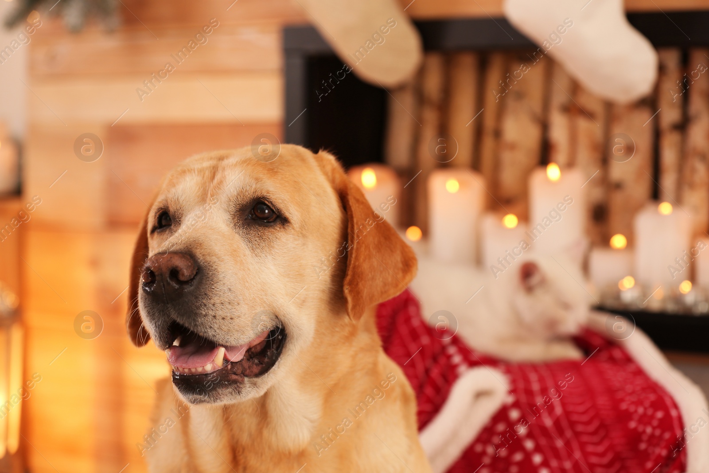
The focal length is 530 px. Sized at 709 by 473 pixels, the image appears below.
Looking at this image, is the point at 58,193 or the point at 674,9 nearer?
the point at 674,9

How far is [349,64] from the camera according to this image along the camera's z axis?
196 cm

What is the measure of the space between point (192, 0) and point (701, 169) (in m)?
2.21

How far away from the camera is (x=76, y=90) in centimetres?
225

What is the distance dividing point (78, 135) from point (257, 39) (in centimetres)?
89

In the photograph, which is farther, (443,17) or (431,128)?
(431,128)

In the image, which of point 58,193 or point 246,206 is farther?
point 58,193

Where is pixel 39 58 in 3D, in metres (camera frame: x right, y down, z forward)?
(-1.36, -0.77, 2.29)

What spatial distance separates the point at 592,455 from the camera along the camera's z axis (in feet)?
4.86

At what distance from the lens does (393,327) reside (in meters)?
1.76

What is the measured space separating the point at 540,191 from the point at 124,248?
5.71 feet

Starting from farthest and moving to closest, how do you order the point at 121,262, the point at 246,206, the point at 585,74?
1. the point at 121,262
2. the point at 585,74
3. the point at 246,206

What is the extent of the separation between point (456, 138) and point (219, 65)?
1.16 metres

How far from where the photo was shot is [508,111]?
8.18 ft

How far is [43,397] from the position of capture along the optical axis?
229 cm

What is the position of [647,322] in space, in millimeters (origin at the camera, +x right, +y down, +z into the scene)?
(1162, 340, 2109)

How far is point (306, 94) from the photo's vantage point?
197 centimetres

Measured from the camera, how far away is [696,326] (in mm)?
2061

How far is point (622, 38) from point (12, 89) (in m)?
2.75

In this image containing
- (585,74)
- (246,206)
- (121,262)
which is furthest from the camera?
(121,262)

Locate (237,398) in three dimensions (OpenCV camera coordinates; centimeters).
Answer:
(-19, 26, 86)

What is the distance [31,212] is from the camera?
232cm

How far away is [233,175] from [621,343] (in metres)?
1.60
